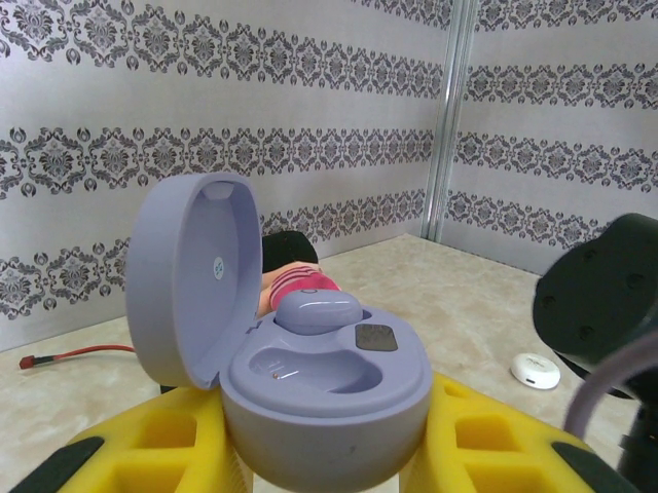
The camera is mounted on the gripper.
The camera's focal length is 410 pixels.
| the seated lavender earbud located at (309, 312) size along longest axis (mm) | 20 |
